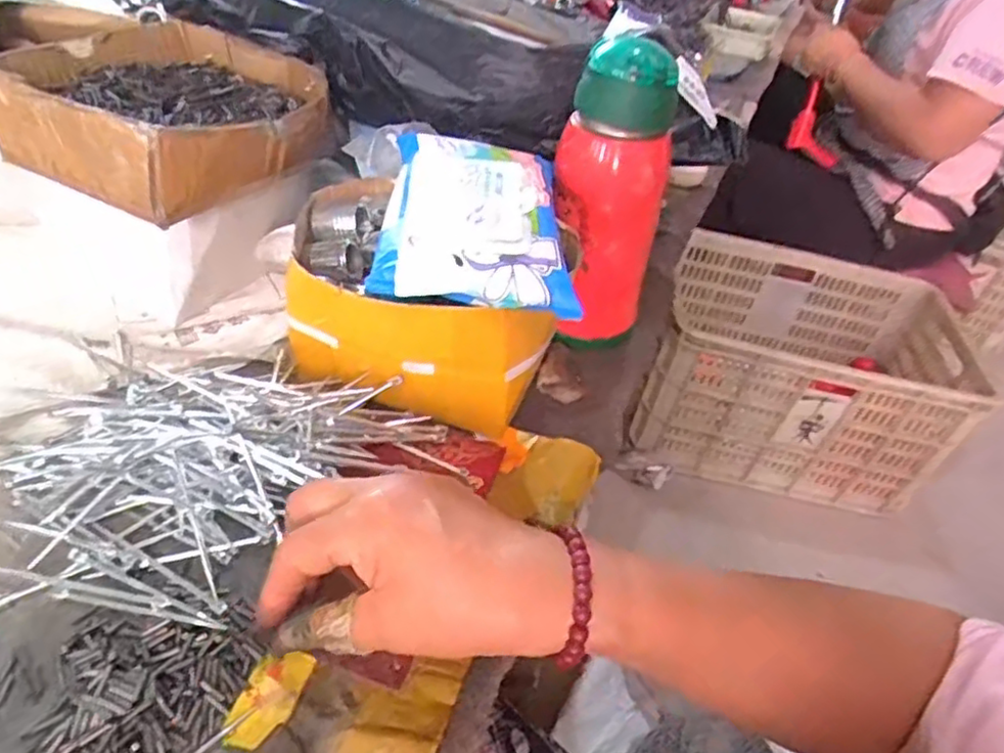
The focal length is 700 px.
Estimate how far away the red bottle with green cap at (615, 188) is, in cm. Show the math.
Edge pixels: (629, 34), (588, 345)
True size ≈ 21.8 cm
Apparent size = √((629 - 588)² + (345 - 34)²) = 314 px
Distance = focal length × true size / apparent size = 700 × 21.8 / 314 = 48.6 cm
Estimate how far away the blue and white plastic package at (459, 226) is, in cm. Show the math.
Edge pixels: (363, 286), (574, 288)
True size ≈ 12.6 cm
Apparent size = √((574 - 363)² + (288 - 286)²) = 211 px
Distance = focal length × true size / apparent size = 700 × 12.6 / 211 = 41.8 cm
